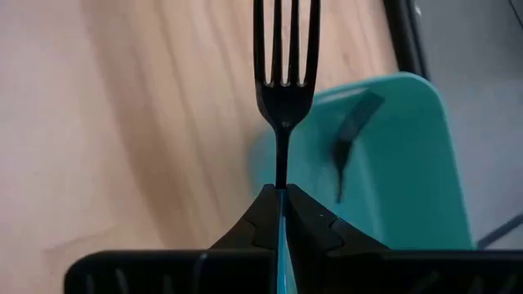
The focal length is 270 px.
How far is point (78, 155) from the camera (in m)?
0.175
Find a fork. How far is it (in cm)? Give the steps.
Pixel: (283, 98)
Edge pixels: (257, 94), (313, 94)
Apparent size = 313 - 257 = 56 px
Physical size ≈ 2.1 cm
Depth = focal length * physical size / apparent size = 270 * 2.1 / 56 = 10.1 cm
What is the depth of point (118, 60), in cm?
18.5
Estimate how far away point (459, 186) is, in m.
0.191
